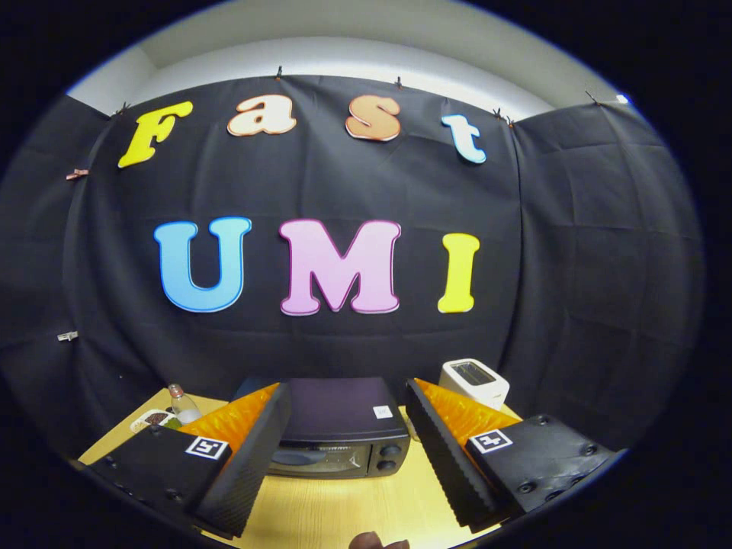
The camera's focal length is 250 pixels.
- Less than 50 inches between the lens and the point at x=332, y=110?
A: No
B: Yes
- B
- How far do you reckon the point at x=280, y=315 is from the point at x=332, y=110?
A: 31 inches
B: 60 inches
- A
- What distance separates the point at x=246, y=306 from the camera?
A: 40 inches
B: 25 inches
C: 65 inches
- B
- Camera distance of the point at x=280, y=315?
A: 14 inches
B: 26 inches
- B
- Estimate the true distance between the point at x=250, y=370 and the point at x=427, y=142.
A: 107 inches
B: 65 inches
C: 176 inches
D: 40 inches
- D
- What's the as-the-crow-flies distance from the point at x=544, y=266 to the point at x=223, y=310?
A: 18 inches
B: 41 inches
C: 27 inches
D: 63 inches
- B
